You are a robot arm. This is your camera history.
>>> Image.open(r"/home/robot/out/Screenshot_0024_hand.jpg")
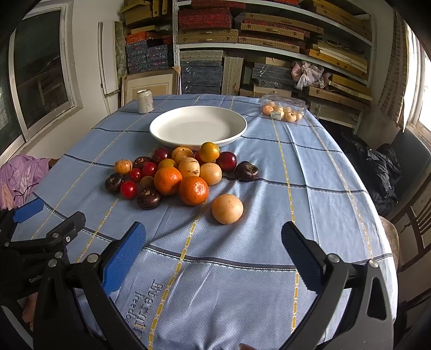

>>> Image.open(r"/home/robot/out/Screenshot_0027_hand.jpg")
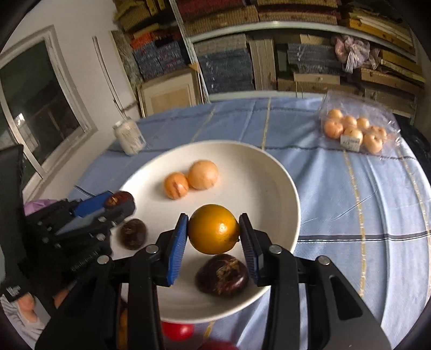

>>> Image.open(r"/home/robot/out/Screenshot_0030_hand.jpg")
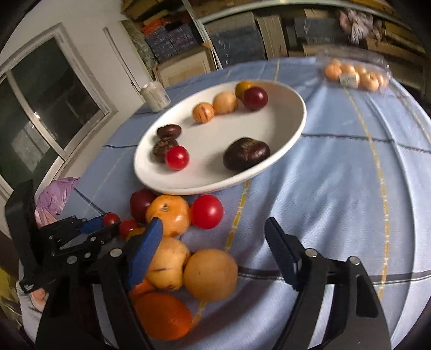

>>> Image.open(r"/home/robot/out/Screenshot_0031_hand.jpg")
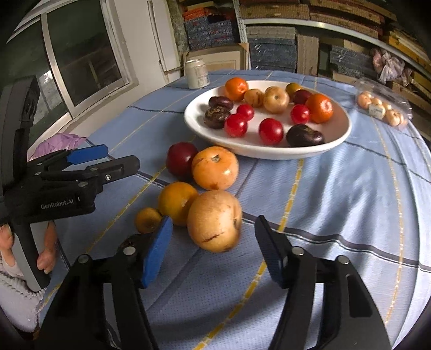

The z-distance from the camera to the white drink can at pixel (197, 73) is 39.9 cm.
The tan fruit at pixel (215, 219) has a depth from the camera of 10.3 cm.
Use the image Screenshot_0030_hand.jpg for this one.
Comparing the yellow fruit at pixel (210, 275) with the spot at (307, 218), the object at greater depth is the spot at (307, 218).
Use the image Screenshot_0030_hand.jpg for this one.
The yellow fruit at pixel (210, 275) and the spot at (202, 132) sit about 20.6 cm from each other.
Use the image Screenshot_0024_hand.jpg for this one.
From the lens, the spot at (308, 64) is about 101.6 cm away.
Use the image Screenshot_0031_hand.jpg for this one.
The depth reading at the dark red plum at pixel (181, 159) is 16.4 cm.
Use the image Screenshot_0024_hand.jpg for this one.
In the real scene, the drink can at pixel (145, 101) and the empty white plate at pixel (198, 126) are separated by 26.7 cm, point to point.
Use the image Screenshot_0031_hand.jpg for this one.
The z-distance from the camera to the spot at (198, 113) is 25.6 cm.
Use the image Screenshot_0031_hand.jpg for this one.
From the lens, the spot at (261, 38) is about 90.7 cm away.
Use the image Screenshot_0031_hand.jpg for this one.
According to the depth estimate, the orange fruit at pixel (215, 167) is 14.5 cm from the camera.
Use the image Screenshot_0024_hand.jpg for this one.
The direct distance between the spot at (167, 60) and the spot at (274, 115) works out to 134.9 cm.
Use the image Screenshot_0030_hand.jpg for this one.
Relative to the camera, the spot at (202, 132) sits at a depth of 25.4 cm.
